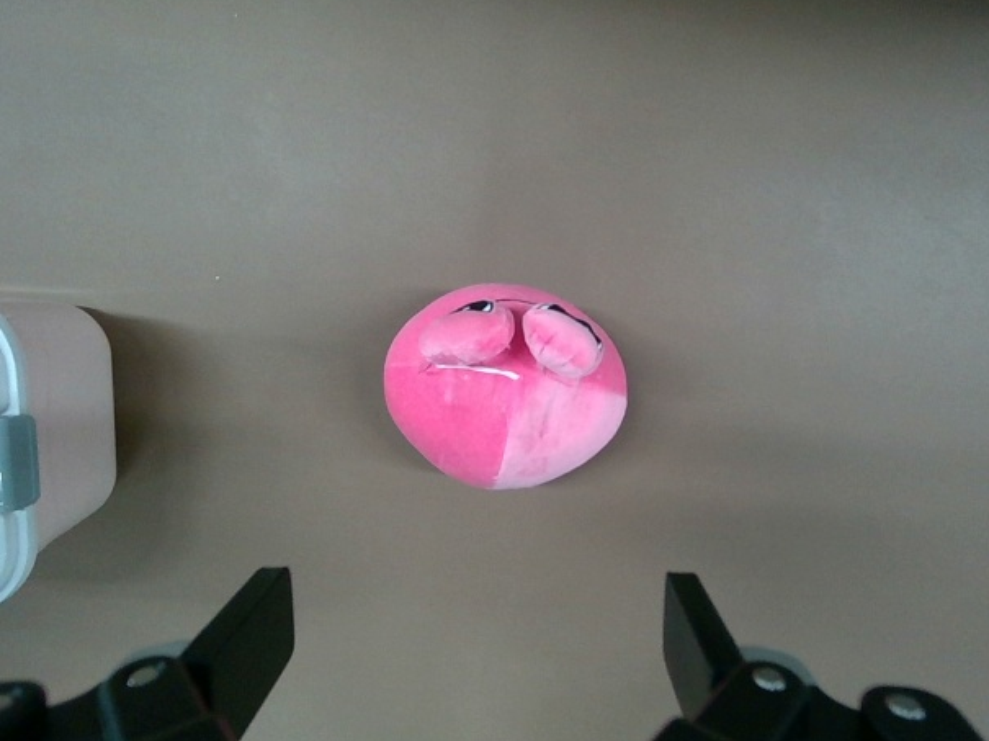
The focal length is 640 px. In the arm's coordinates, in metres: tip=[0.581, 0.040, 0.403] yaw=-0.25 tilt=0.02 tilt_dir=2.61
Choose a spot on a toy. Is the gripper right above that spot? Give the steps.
Toy: pixel (502, 380)
Spot straight below the gripper: (515, 403)
Error right in the image ≈ -0.008 m
Error up in the image ≈ 0.016 m
Image right, in the arm's axes = (cos(yaw), sin(yaw)) = (cos(-0.25), sin(-0.25)) = (0.969, -0.247)
Image up, in the arm's axes = (-sin(yaw), cos(yaw)) = (0.247, 0.969)
Move = error right · image right + error up · image up = -0.008 · (0.969, -0.247) + 0.016 · (0.247, 0.969) = (-0.004, 0.017) m
Goal = tip + move = (0.581, 0.040) + (-0.004, 0.017) = (0.577, 0.057) m
Distance to move = √((-0.004)² + 0.017²) = 0.017 m
Lined up (within 0.02 m)? 0.017 < 0.02, so yes
